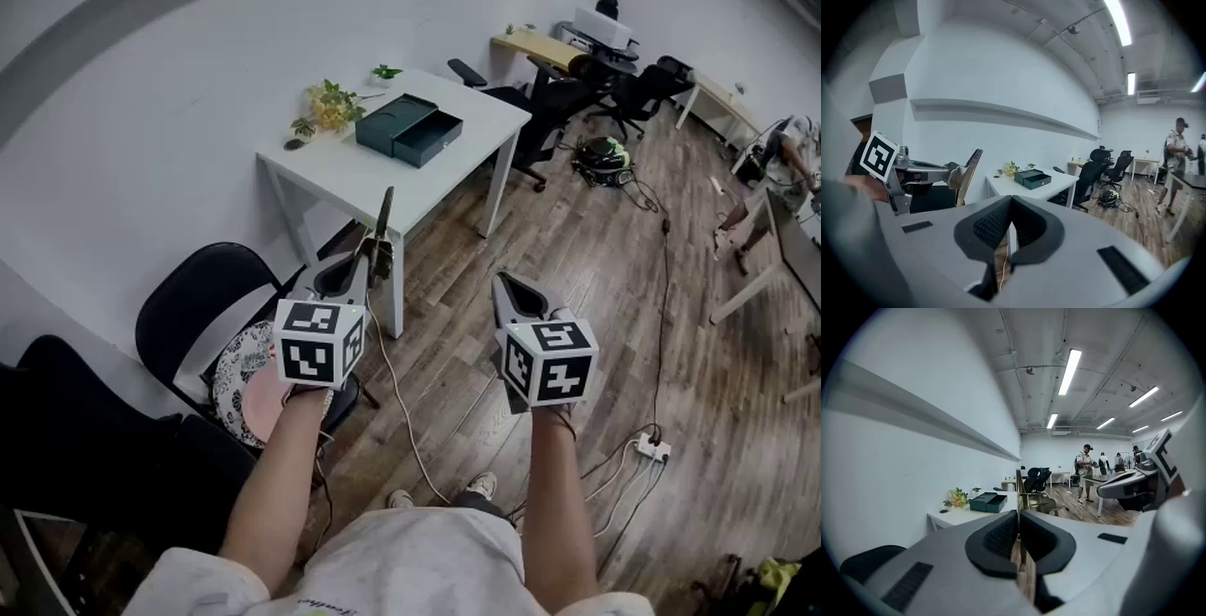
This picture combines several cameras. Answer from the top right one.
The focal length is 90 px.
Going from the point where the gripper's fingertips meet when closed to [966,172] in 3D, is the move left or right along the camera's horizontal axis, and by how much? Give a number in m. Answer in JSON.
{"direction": "left", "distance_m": 0.110}

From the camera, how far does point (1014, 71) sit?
34.14 inches

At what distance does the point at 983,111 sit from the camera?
0.895 m

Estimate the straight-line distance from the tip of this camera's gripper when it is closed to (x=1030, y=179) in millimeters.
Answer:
683

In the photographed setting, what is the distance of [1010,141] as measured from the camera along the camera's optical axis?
1.079m

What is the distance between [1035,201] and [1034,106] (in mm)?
1153

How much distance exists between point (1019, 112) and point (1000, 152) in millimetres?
528

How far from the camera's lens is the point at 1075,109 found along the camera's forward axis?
160.8 centimetres

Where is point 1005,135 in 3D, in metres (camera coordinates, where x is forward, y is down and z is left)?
(1.040, -0.203, 0.104)

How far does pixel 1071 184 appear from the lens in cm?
78.6

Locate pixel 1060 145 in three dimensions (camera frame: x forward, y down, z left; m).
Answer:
(1.587, -0.134, -0.852)

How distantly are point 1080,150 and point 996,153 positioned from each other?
2.248 metres

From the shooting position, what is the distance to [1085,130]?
1910 mm

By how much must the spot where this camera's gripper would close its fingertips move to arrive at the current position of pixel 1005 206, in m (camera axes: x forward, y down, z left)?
(-0.014, 0.007, 0.002)

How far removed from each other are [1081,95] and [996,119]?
2.433 metres

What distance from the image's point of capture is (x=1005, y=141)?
3.426ft

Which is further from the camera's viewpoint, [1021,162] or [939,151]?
[1021,162]

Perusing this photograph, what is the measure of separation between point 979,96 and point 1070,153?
6.422 feet

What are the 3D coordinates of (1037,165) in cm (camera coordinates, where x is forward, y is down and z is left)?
(132.6, 18.9, -35.1)

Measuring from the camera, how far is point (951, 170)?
18.8 cm

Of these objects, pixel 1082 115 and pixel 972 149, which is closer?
pixel 972 149

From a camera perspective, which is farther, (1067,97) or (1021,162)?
(1067,97)

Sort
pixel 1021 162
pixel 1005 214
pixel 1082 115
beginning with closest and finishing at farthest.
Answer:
pixel 1005 214 < pixel 1021 162 < pixel 1082 115

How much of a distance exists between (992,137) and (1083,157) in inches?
101.91

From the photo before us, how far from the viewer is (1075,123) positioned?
62.57 inches

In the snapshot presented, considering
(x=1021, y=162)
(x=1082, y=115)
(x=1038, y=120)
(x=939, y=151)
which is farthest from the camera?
(x=1082, y=115)

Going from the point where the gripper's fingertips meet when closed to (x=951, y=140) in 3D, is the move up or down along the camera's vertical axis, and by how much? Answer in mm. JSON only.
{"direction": "up", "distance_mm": 174}
